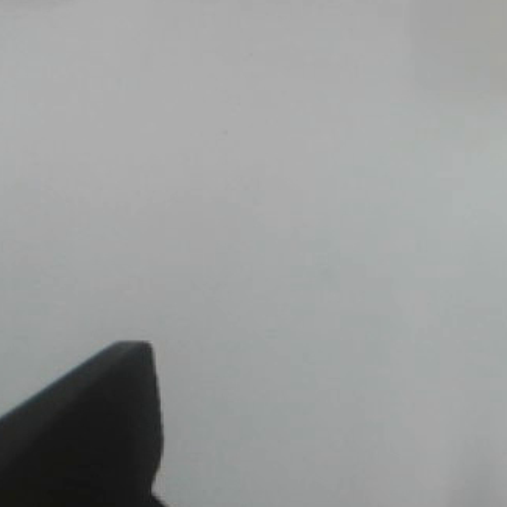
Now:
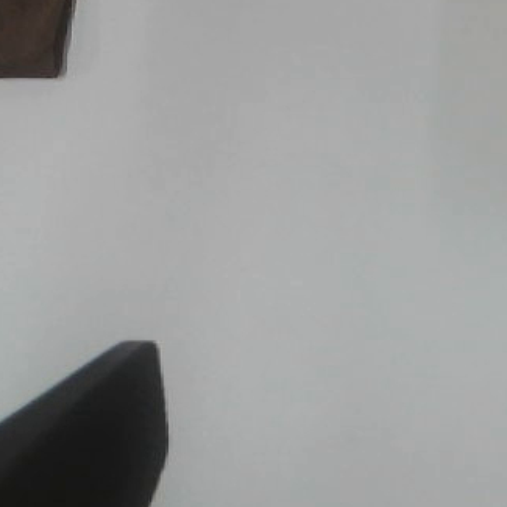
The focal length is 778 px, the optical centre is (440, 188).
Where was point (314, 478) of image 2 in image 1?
[284, 311]
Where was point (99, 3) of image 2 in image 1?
out of view
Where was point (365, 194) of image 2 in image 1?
[348, 79]
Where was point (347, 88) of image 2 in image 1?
[334, 5]
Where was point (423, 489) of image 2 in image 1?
[400, 320]
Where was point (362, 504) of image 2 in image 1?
[335, 335]
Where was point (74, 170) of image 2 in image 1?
[68, 56]
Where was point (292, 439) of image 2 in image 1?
[263, 275]
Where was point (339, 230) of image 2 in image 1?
[321, 105]
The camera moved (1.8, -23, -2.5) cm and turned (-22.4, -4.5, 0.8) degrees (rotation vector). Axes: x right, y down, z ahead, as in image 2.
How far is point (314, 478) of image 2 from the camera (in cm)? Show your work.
Match in image 1: (284, 311)
Lens distortion: small
With the camera's turn undone = (284, 311) rotated by (22.4, 4.5, -0.8) degrees = (345, 4)
Parallax in y = 4 − 478 = -474 px
Pixels from centre = 4 − 188 = -184 px
Depth = (focal length × move down − pixels from centre × move ahead) ÷ parallax = (778 × (-23) − (-184) × (-2.5)) ÷ (-474) = (-17894 − 460) ÷ (-474) = -18354 ÷ (-474) = 38.7 cm
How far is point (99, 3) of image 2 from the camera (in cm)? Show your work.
Match in image 1: out of view, so can't triangulate
Depth by eye ≈ 44.2 cm
